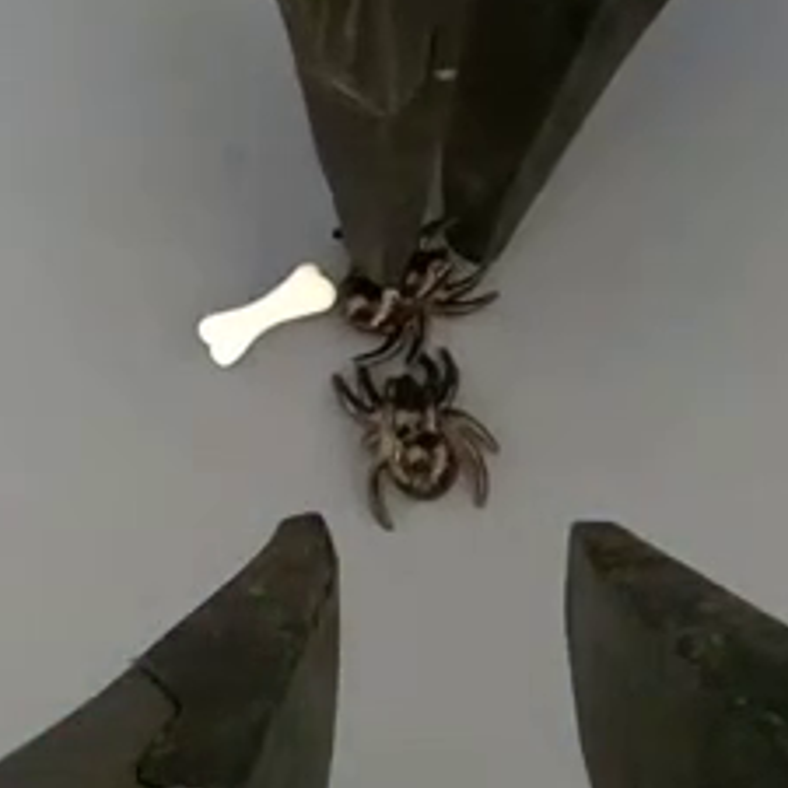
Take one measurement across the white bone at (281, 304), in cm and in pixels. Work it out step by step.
Actual size ≈ 2.5 cm
Opposite edges: (207, 347), (326, 280)
Size in the image = √((326 - 207)² + (347 - 280)²) = 137 px
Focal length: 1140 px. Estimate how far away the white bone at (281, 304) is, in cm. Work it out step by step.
Distance = focal length · actual size / size in the image = 1140 · 2.5 / 137 = 20.8 cm
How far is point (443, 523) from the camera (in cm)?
19.8
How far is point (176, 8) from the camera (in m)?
0.222
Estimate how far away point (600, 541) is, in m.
0.101
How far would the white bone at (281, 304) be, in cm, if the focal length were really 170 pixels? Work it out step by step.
Distance = focal length · actual size / size in the image = 170 · 2.5 / 137 = 3.1 cm
